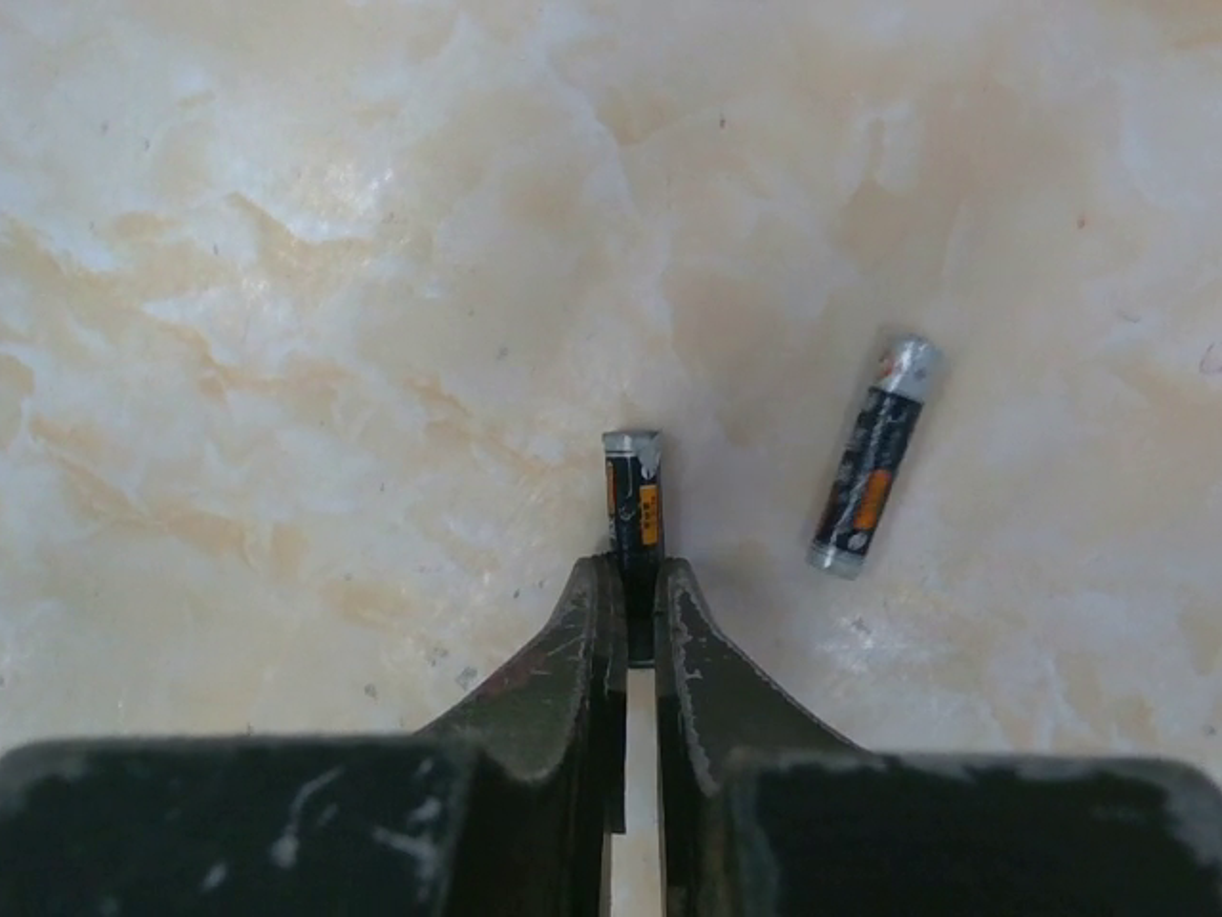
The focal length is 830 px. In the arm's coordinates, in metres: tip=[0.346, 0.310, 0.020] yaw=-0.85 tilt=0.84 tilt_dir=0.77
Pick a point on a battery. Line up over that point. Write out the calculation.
Battery: pixel (631, 501)
Spot straight below the gripper: (642, 574)
Gap right in the picture ≈ -0.002 m
Gap up in the picture ≈ 0.014 m
Picture right, in the arm's axes = (cos(yaw), sin(yaw)) = (cos(-0.85), sin(-0.85)) = (0.660, -0.751)
Picture up, in the arm's axes = (-sin(yaw), cos(yaw)) = (0.751, 0.660)
Move = gap right × picture right + gap up × picture up = -0.002 × (0.660, -0.751) + 0.014 × (0.751, 0.660) = (0.009, 0.011) m
Target = tip + move = (0.346, 0.310) + (0.009, 0.011) = (0.355, 0.321) m
Length of the move = √(0.009² + 0.011²) = 0.014 m
Lined up before moving (within 0.02 m)? 0.014 < 0.02, so yes
